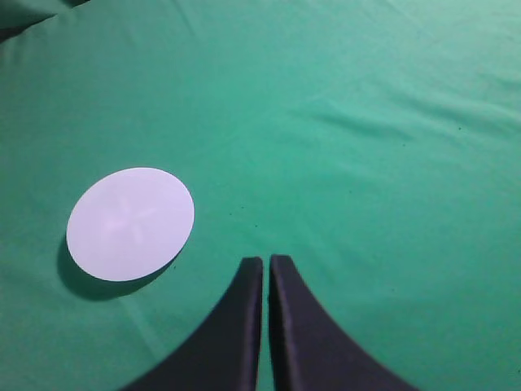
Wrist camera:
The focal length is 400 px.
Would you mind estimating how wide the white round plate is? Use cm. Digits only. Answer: 11.9
